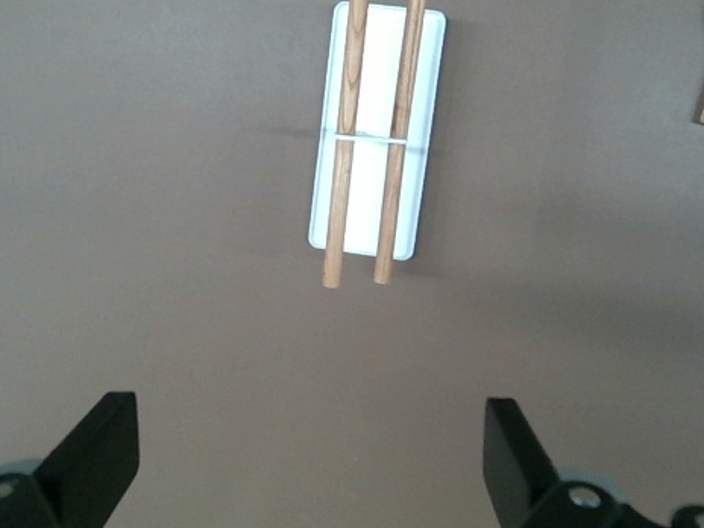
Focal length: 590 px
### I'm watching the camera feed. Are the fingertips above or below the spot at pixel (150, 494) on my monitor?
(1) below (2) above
2

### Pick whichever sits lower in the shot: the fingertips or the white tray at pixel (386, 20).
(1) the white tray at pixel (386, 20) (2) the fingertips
2

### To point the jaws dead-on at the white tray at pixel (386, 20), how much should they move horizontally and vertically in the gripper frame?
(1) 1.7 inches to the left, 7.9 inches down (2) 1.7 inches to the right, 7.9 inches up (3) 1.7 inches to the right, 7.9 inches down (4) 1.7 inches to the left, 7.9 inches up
2

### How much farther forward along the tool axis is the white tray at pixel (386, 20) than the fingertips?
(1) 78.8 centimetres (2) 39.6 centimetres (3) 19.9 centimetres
2

